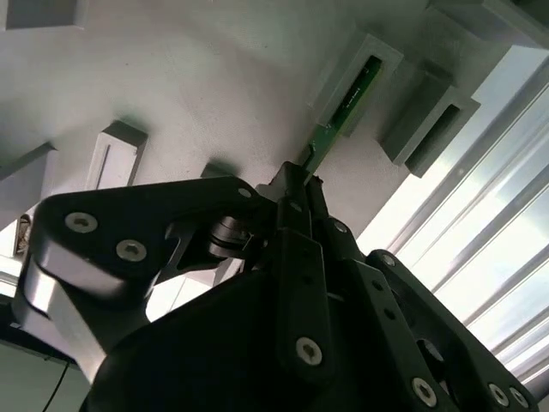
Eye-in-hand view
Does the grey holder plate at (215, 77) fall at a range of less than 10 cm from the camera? Nope.
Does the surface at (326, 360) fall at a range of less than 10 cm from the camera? Yep.
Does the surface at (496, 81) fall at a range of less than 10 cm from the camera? Nope.
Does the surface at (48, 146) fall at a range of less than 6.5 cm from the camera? Nope.
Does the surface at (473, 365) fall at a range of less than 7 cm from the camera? Nope.
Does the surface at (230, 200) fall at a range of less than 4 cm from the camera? Nope.
